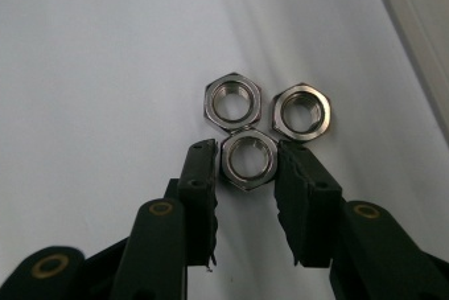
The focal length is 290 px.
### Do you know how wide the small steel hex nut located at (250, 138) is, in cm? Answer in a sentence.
To grasp the small steel hex nut located at (250, 138), the gripper must open about 1.8 centimetres.

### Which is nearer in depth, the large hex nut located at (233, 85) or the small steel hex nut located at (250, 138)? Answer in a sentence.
Checking the large hex nut located at (233, 85) against the small steel hex nut located at (250, 138), the one with less depth is the small steel hex nut.

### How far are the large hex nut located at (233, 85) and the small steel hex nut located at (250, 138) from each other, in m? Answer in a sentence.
A straight line from the large hex nut located at (233, 85) to the small steel hex nut located at (250, 138) would be 0.031 metres long.

